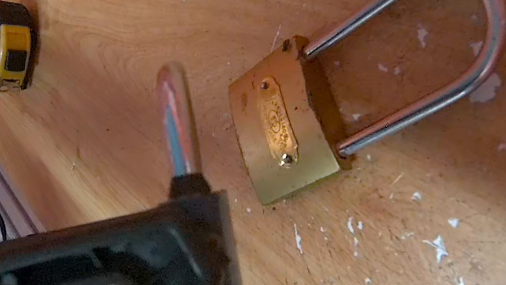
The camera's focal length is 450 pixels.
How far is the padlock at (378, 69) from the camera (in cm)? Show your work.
Physical span ≈ 11.2 cm
Endpoints: (239, 144), (503, 3)
Span in pixels = √((503 - 239)² + (144 - 3)²) = 299 px
Depth = focal length × physical span / span in pixels = 450 × 11.2 / 299 = 16.9 cm
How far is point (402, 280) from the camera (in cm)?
17.1
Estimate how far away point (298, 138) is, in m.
0.186
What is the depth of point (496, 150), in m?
0.147
